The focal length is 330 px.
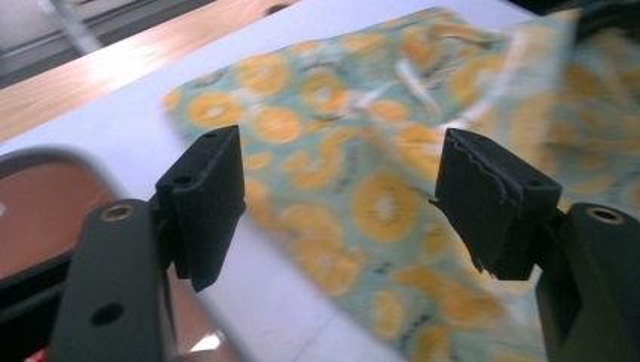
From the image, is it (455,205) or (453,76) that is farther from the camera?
(453,76)

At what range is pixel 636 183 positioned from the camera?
0.279m

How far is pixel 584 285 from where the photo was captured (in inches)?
2.39

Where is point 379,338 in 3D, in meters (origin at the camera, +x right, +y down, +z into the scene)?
(0.039, 0.104, 0.215)

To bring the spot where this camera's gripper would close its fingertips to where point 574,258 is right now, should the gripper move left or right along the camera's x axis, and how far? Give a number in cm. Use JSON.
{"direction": "right", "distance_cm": 4.7}

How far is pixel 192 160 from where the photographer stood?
9.0 cm

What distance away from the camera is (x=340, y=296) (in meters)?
0.226

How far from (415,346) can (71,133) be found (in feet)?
1.068

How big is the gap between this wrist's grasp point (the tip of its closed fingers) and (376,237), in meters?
0.150

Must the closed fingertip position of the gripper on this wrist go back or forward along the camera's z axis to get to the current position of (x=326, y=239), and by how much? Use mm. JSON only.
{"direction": "forward", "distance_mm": 129}

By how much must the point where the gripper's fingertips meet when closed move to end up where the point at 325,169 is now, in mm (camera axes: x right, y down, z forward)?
(0, -5, 169)

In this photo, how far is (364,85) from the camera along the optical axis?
33.8 cm

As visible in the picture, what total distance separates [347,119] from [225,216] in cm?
23.3

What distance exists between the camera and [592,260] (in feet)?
0.198

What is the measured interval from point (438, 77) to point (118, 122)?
0.322 meters

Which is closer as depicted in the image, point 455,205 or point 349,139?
point 455,205

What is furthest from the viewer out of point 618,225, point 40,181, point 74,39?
point 74,39

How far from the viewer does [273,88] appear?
318mm

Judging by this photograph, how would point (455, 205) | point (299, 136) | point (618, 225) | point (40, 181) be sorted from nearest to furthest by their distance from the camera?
1. point (618, 225)
2. point (455, 205)
3. point (40, 181)
4. point (299, 136)

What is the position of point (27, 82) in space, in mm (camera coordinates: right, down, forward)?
(-310, -105, 345)

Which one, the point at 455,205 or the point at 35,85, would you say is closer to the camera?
the point at 455,205

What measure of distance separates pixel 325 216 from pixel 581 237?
0.190m

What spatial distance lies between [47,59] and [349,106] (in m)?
1.494

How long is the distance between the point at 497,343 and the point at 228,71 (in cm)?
31.3

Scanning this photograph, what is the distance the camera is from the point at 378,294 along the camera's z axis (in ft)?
0.720

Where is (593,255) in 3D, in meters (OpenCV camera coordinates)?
(0.052, 0.014, 0.061)

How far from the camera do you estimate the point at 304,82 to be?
32.8 cm
